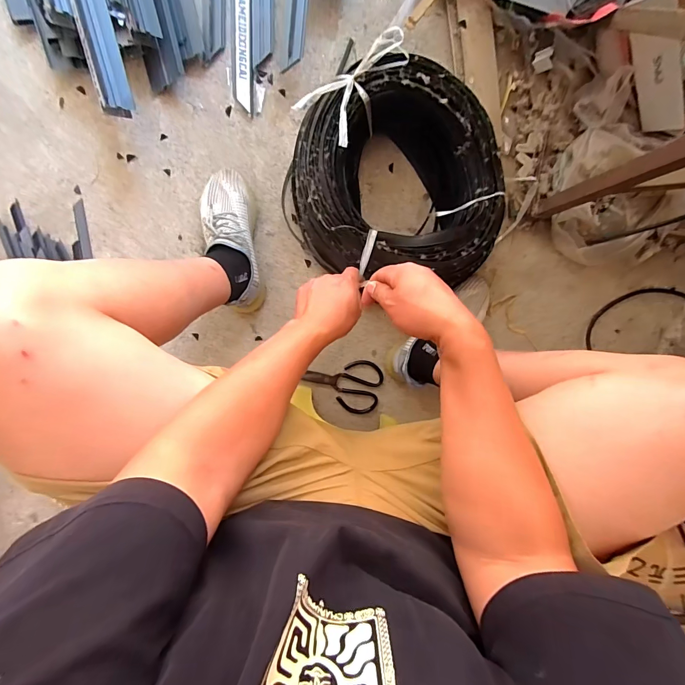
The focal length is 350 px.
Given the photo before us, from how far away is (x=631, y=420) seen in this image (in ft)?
1.148

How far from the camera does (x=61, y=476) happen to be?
0.315 metres

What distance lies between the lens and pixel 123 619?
184mm

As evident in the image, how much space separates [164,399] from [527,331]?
2.554 feet

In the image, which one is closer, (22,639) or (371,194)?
(22,639)

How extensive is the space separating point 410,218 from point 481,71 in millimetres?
322

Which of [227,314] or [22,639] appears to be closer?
[22,639]

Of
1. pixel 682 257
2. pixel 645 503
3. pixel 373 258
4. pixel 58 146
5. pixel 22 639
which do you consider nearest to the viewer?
pixel 22 639

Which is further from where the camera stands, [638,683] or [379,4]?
[379,4]

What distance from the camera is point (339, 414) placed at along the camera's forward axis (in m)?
0.827

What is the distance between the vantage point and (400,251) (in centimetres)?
64.8

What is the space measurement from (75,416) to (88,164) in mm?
665

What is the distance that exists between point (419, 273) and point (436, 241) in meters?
0.260

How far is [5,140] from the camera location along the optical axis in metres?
0.714

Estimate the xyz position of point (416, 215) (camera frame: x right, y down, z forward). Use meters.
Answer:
(0.161, -0.276, 0.766)

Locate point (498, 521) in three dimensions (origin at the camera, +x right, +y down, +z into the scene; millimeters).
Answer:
(141, 162, 319)

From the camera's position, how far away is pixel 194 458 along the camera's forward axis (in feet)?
0.976

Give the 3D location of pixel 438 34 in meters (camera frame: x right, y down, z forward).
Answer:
(0.200, -0.641, 0.734)

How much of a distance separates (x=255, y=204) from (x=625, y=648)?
0.811 meters

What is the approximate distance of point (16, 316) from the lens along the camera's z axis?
0.278m

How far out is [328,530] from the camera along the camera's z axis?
10.22 inches

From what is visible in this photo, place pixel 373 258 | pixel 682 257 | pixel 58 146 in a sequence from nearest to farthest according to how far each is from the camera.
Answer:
1. pixel 373 258
2. pixel 58 146
3. pixel 682 257

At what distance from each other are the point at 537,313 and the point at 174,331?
0.767 meters
